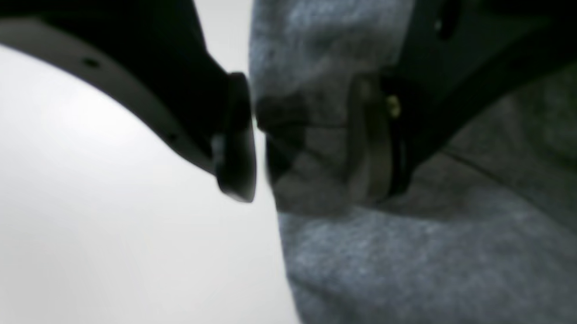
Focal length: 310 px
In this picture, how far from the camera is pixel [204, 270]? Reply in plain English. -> In camera coordinates, pixel [204, 270] has a depth of 12.9cm.
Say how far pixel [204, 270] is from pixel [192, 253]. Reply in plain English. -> Pixel [204, 270] and pixel [192, 253] sit about 0.8cm from each other.
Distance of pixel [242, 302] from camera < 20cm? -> yes
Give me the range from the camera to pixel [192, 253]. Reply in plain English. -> Pixel [192, 253] sits 12.9cm from the camera.
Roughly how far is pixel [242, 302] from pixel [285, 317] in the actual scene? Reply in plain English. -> The Euclidean distance from pixel [242, 302] to pixel [285, 317] measures 1.8cm.
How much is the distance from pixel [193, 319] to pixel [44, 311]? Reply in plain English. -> The distance of pixel [193, 319] from pixel [44, 311] is about 6.1cm.
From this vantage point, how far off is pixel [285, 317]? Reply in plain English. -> The distance from the camera to pixel [285, 317] comes out to 12.5cm.
